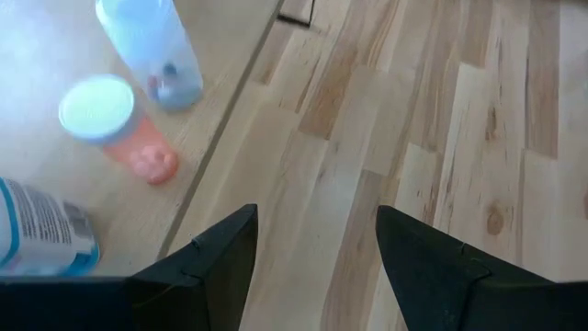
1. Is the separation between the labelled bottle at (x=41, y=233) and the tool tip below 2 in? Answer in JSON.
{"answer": false}
